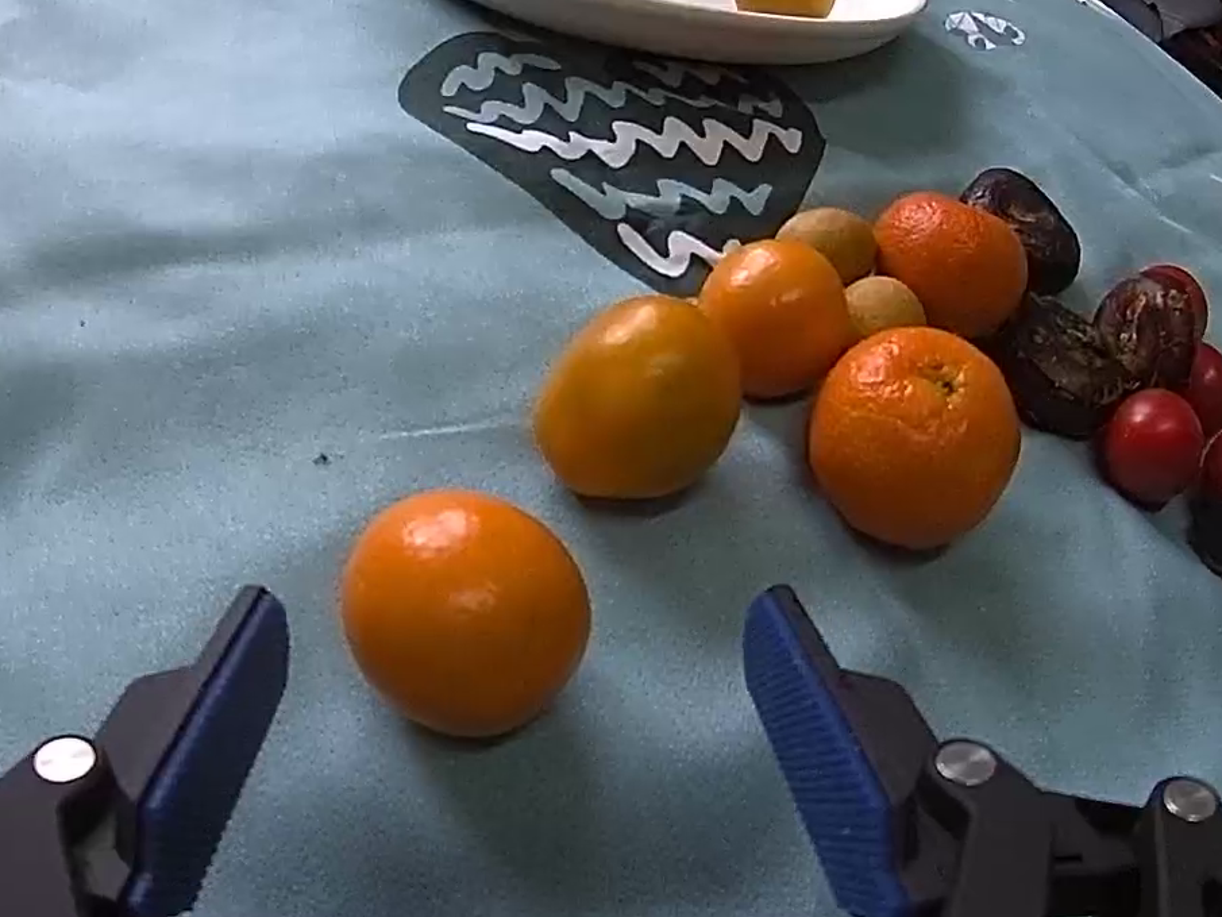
With respect to the picture, does the lone orange seen at <466, 611> head down or up to reach the white oval plate seen at <648, 23>? -> up
quick depth q: does the lone orange seen at <466, 611> need to go farther from the cam or closer to the cam to get to the white oval plate seen at <648, 23>? -> farther
Is the lone orange seen at <466, 611> less broad than 0.05 m? -> yes
